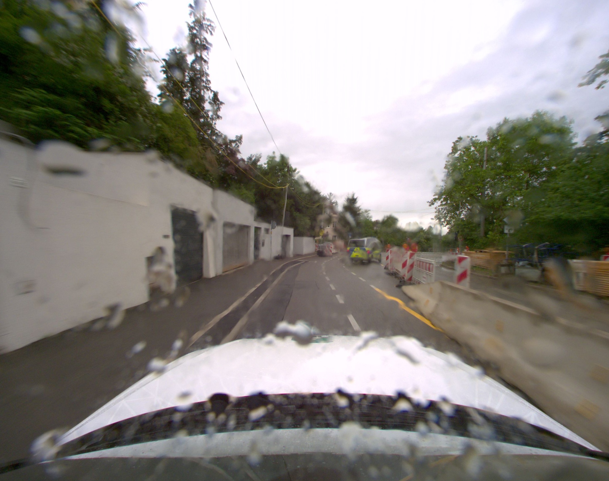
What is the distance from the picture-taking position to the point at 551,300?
7261 millimetres

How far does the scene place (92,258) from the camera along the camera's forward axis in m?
4.35

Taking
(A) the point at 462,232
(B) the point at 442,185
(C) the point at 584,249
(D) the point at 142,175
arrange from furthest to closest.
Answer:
(B) the point at 442,185 → (A) the point at 462,232 → (C) the point at 584,249 → (D) the point at 142,175

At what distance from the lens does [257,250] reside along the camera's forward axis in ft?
55.5

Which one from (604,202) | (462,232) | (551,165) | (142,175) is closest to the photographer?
(142,175)

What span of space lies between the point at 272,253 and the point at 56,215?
617 inches

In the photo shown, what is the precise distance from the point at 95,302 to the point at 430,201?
3077 cm

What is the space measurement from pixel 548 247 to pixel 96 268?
18232mm

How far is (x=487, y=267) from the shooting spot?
51.1 ft

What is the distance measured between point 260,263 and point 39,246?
13.1 m

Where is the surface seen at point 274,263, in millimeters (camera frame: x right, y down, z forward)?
(-2000, 1558, 17151)

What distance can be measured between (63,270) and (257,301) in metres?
3.74

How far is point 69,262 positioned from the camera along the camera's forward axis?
13.0ft

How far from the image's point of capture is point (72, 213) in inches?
159

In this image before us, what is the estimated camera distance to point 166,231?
7127mm

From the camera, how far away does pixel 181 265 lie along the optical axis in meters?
8.07

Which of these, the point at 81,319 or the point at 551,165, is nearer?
the point at 81,319

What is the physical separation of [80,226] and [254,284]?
5.20 meters

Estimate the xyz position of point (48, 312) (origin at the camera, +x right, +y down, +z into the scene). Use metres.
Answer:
(-3.58, 1.00, 3.58)

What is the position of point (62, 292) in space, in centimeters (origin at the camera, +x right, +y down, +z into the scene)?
(-358, 77, 379)

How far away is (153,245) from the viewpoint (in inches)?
241

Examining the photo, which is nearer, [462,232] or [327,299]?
[327,299]

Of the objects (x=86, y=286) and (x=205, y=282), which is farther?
(x=205, y=282)
